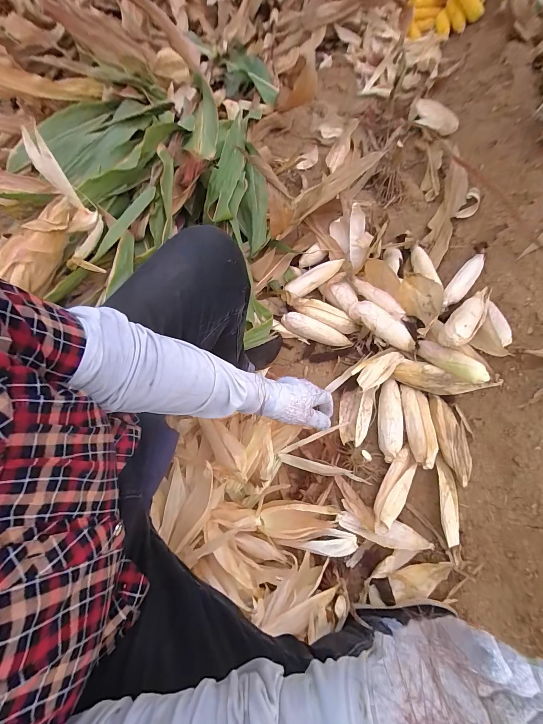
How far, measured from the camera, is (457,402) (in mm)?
800

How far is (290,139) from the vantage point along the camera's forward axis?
1.138 m

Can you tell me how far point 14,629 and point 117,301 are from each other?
328 millimetres

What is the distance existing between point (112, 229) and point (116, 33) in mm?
817

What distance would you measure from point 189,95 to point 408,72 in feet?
3.341

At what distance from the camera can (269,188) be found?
2.493ft

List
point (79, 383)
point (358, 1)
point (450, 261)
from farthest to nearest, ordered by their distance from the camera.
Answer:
point (358, 1), point (450, 261), point (79, 383)

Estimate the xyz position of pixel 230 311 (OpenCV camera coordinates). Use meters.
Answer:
(-0.063, -0.077, 0.470)

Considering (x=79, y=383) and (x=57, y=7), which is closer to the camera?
(x=79, y=383)

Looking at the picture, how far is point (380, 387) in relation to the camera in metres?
0.811

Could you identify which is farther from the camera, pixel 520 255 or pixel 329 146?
pixel 329 146

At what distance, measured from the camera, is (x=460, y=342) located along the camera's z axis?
28.86 inches

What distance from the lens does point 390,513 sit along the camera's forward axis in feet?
2.292

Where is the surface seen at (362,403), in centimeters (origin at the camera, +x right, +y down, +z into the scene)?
(24.9, 11.4, 84.0)

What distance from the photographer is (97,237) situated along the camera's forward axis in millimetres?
719

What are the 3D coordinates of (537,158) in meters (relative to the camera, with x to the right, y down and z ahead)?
(0.808, -0.618, 0.932)

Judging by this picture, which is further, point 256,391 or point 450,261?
point 450,261

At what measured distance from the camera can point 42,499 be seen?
0.226 metres

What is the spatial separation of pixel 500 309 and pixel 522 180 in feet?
1.541

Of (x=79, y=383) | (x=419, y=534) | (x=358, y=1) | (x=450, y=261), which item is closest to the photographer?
(x=79, y=383)

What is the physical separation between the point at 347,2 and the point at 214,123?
3.737ft

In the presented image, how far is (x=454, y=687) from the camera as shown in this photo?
0.689 ft

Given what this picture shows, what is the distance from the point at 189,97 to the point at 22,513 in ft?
3.913
